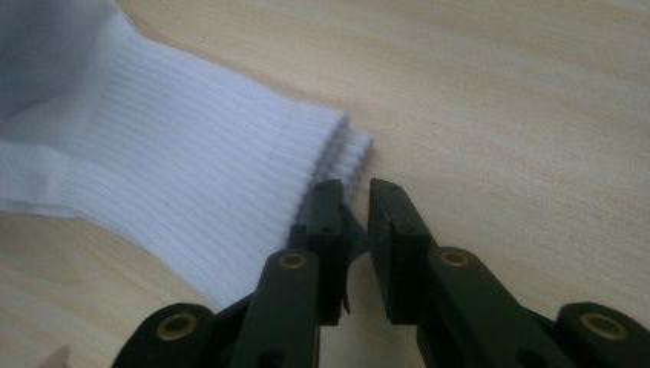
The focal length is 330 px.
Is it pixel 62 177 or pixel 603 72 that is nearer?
pixel 603 72

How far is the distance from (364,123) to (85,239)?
12.4cm

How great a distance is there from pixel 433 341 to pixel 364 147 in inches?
2.34

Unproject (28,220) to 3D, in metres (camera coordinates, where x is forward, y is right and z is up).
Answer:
(0.145, -0.130, -0.016)

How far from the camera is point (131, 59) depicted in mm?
130

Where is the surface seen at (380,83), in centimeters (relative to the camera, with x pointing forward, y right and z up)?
(12.0, 2.0, 3.6)

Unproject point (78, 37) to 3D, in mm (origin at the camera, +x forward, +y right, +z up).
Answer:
(135, -100, 60)

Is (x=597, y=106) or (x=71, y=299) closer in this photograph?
(x=597, y=106)

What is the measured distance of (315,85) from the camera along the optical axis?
4.92 inches

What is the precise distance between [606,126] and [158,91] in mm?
150

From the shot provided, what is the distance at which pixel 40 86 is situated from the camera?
13.5 centimetres

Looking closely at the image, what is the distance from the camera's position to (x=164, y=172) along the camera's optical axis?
10.9cm

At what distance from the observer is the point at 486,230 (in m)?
0.108

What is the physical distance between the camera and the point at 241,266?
0.099 meters

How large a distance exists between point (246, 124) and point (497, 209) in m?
0.085

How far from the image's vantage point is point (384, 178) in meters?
0.114

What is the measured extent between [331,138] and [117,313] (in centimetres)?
11.2

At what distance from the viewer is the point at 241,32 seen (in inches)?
5.27

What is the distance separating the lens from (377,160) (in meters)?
0.117

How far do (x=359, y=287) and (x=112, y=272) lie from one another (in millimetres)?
100

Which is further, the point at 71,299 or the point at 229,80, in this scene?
the point at 71,299
